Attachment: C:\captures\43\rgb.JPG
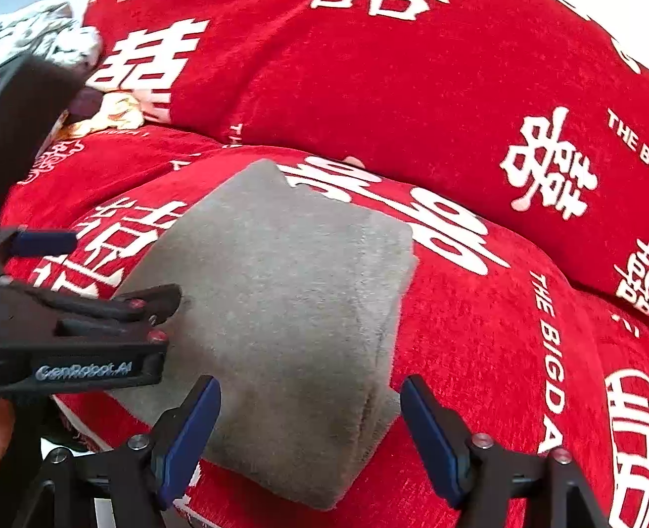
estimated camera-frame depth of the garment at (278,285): 202 millimeters
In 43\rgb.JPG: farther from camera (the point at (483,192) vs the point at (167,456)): the point at (483,192)
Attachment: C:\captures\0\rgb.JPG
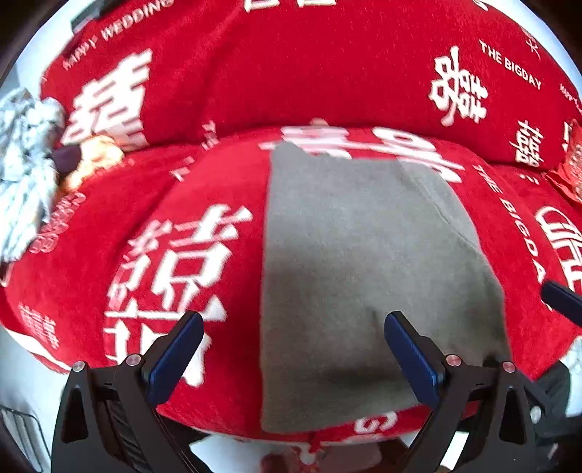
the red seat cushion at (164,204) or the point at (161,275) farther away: the red seat cushion at (164,204)
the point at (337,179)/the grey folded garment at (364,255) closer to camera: the grey folded garment at (364,255)
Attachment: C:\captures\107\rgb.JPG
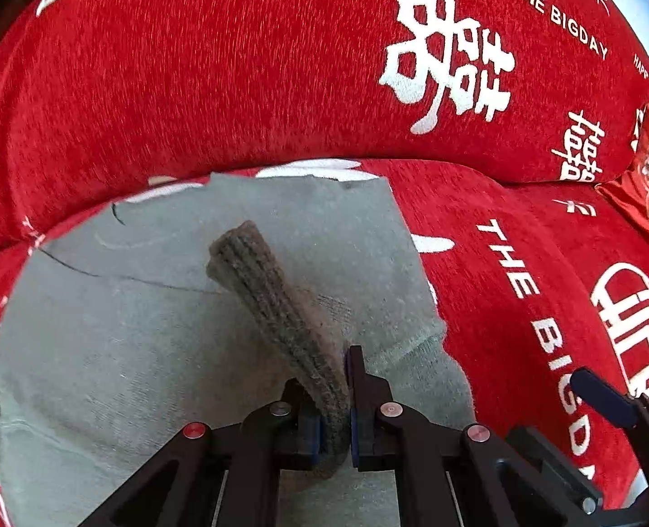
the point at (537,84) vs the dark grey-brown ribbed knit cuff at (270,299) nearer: the dark grey-brown ribbed knit cuff at (270,299)
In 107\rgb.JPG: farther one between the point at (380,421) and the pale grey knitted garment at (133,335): the pale grey knitted garment at (133,335)
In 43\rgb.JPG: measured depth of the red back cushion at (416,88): 418 millimeters
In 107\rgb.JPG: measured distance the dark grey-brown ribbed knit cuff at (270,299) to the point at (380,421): 48 millimeters
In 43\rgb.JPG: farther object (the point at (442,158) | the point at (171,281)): the point at (442,158)
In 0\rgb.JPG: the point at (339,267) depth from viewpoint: 150 millimeters
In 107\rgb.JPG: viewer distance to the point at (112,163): 224 millimeters
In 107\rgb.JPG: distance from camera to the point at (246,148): 265 millimeters
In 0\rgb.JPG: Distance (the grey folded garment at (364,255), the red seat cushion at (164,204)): 310 millimeters
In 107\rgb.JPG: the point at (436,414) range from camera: 123 millimeters
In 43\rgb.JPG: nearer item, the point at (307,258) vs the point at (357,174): the point at (307,258)
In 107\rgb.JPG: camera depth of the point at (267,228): 219 millimeters
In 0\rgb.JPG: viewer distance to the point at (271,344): 132 millimeters
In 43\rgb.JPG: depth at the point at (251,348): 168 millimeters
